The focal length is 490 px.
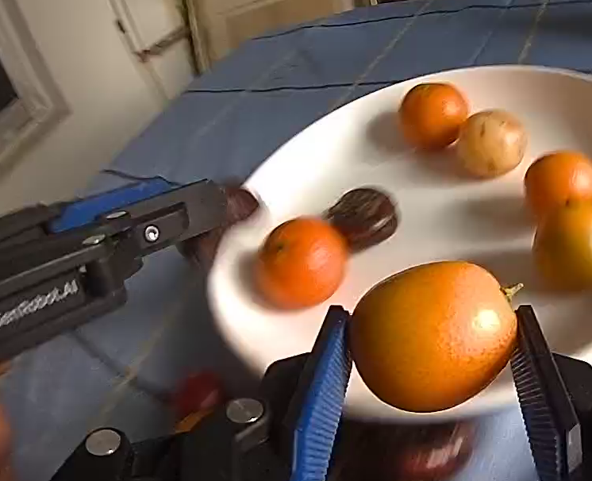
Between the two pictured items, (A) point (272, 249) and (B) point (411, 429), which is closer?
(B) point (411, 429)

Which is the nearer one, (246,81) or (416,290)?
(416,290)

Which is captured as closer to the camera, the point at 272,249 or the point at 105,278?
the point at 105,278

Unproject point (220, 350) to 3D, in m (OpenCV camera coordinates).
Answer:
(-0.046, 0.063, 0.276)

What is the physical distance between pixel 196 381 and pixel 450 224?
0.157m

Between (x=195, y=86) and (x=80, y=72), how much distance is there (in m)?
0.848

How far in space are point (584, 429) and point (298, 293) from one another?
178 millimetres

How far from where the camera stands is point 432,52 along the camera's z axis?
0.443m

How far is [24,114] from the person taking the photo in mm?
1233

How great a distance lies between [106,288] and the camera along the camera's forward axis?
0.410ft

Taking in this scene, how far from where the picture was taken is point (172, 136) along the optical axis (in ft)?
1.792

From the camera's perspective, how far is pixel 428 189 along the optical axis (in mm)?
286

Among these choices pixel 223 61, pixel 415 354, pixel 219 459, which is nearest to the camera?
pixel 219 459

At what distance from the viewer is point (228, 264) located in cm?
26.9

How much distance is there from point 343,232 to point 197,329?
0.366 ft

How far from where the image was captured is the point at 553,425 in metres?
0.069

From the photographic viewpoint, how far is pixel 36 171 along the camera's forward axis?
3.966 ft

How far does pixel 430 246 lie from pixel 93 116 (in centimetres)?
132.6

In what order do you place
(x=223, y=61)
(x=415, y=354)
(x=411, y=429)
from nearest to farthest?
(x=415, y=354) → (x=411, y=429) → (x=223, y=61)

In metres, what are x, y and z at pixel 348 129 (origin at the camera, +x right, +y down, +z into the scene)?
(0.036, -0.078, 0.340)

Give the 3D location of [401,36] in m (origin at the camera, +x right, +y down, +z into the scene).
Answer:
(0.110, -0.228, 0.505)

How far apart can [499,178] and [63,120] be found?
4.318ft

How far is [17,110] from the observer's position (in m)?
1.216
